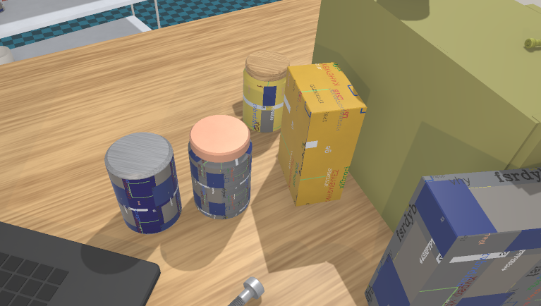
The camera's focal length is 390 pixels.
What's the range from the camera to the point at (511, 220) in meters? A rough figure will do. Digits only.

0.28

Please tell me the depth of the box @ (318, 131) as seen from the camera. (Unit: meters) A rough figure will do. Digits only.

0.44

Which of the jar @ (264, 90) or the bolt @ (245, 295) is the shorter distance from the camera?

bolt

